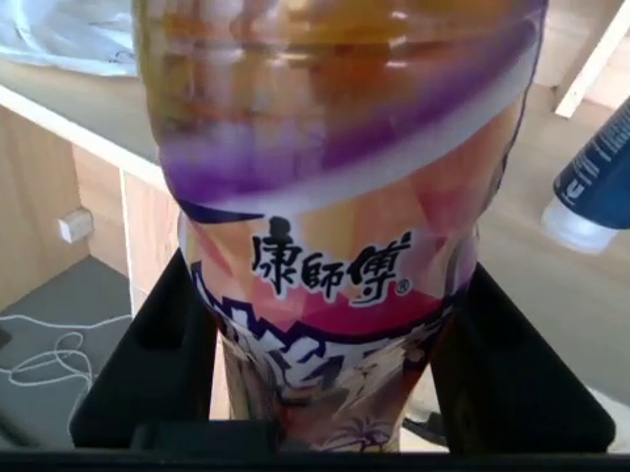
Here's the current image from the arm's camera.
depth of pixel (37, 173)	1068 mm.
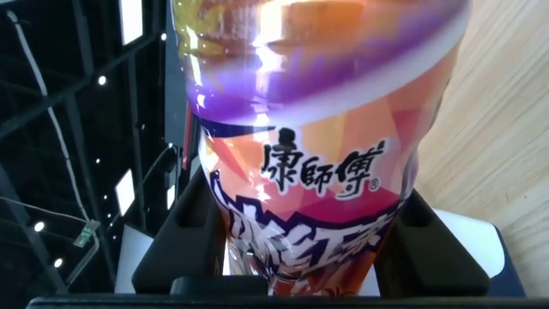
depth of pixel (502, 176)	183 mm.
